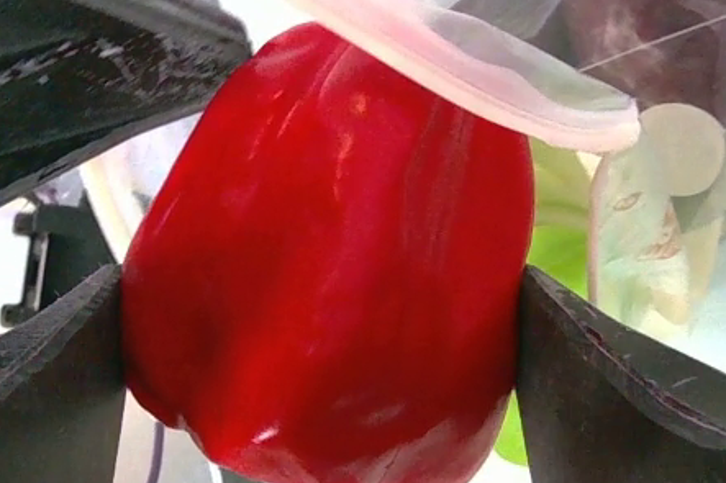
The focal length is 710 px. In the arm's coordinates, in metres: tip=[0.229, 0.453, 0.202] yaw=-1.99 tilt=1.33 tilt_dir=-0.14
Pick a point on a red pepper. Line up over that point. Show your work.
Red pepper: at (325, 261)
Where the gripper would land: (326, 280)
Gap right in the picture ~ 0.028 m
Gap up in the picture ~ -0.005 m, ignoring height (the point only appears above the landing spot because of the viewpoint)
Picture right, in the arm's axes = (cos(yaw), sin(yaw)) = (cos(-1.99), sin(-1.99)) = (-0.407, -0.913)
Picture up, in the arm's axes = (-sin(yaw), cos(yaw)) = (0.913, -0.407)
Move = gap right * picture right + gap up * picture up = 0.028 * (-0.407, -0.913) + (-0.005) * (0.913, -0.407) = (-0.016, -0.024) m
New position = tip + move = (0.229, 0.453) + (-0.016, -0.024) = (0.213, 0.429) m
Length of the move = sqrt((-0.016)**2 + (-0.024)**2) = 0.029 m
Lined up to begin with (within 0.02 m)? 0.029 >= 0.02, so no
